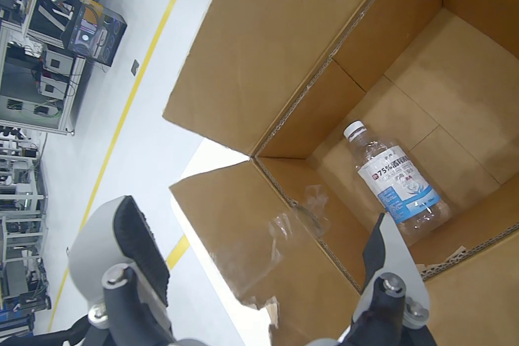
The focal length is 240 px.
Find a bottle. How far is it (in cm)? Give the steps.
Pixel: (400, 185)
Endpoints: (354, 121), (431, 230)
Size in pixels = sqrt((431 - 354)**2 + (230 - 121)**2) = 133 px
Real size ~ 18.8 cm
Depth = focal length * real size / size in pixels = 240 * 18.8 / 133 = 33.9 cm
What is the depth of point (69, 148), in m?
3.01
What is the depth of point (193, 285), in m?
1.59
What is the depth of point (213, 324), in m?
1.48
